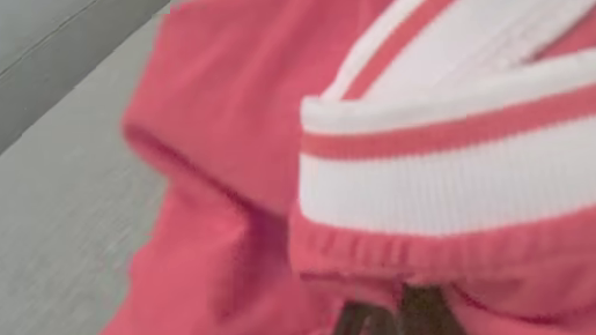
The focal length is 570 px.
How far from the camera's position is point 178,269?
0.124 metres

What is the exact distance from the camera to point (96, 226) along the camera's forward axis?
22.0 cm

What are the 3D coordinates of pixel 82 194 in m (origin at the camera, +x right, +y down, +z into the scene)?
(-0.084, 0.012, 0.240)

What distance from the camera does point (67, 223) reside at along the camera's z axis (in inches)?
9.01

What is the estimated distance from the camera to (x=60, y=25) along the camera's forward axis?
0.515 m

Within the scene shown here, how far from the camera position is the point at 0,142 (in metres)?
0.470

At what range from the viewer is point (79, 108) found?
311 mm

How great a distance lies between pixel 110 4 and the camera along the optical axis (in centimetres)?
54.2

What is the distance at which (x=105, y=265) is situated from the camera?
0.202 m

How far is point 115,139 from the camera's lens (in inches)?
10.36
